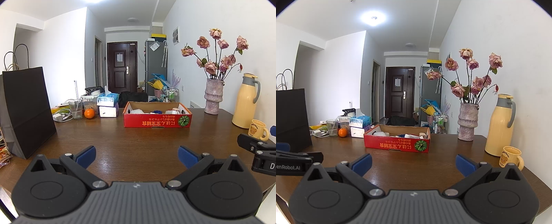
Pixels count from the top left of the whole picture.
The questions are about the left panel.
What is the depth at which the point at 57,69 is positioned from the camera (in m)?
2.547

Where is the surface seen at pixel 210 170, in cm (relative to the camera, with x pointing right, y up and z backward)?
(5.6, -4.2, -8.1)

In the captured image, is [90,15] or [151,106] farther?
[90,15]

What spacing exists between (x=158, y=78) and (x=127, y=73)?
2.304 metres

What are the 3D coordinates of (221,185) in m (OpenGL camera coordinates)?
(0.044, -0.037, -0.050)

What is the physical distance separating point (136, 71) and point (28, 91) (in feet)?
15.083

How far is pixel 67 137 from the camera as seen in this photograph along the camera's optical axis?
0.498 metres

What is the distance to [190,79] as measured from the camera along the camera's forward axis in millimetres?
1741

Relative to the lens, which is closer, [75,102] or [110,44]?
[75,102]

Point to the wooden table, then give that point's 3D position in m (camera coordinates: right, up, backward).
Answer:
(138, 141), at (0.002, -0.101, -0.488)

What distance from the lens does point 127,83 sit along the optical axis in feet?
15.836

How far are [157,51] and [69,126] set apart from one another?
296.8cm

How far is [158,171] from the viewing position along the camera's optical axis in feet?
1.097

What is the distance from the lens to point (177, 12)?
177.5 centimetres

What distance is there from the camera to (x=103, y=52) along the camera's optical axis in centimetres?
404.0

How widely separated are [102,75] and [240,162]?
4.406 m

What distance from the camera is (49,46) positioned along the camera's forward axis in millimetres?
2325

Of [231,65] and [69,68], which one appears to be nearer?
[231,65]
